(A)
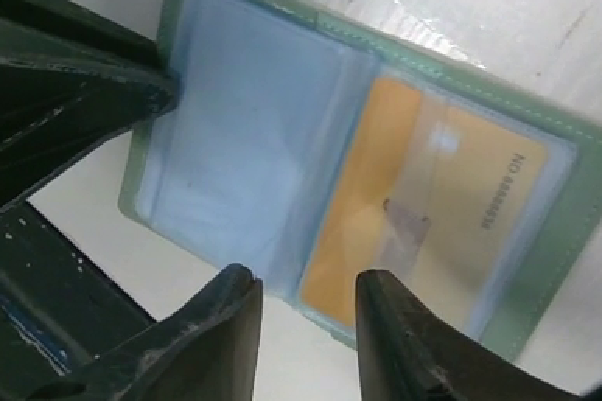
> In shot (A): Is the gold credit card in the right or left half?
right
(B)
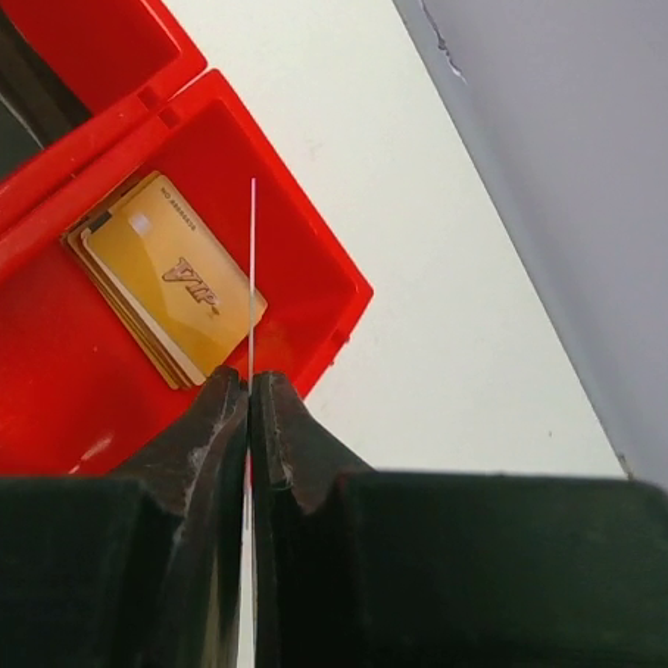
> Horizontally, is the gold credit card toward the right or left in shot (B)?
left
